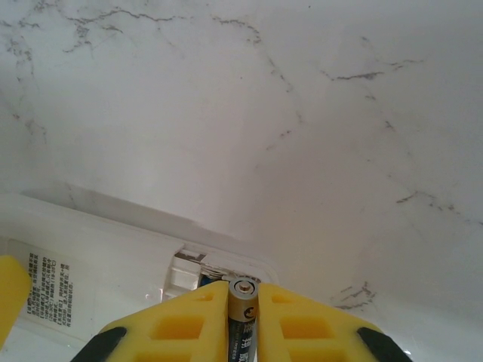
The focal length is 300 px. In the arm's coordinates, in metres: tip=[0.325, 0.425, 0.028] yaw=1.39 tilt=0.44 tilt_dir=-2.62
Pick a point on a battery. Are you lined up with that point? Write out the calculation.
Battery: at (244, 288)
Spot straight below the gripper: (243, 298)
Offset right in the image ~ 0.002 m
Offset up in the image ~ 0.005 m
Image right, in the arm's axes = (cos(yaw), sin(yaw)) = (cos(1.39), sin(1.39)) = (0.180, 0.984)
Image up, in the arm's axes = (-sin(yaw), cos(yaw)) = (-0.984, 0.180)
Move = offset right * image right + offset up * image up = 0.002 * (0.180, 0.984) + 0.005 * (-0.984, 0.180) = (-0.005, 0.003) m
Target = tip + move = (0.325, 0.425) + (-0.005, 0.003) = (0.320, 0.428) m
Distance to move = sqrt((-0.005)**2 + 0.003**2) = 0.006 m
Lined up (within 0.02 m)? 0.006 < 0.02, so yes
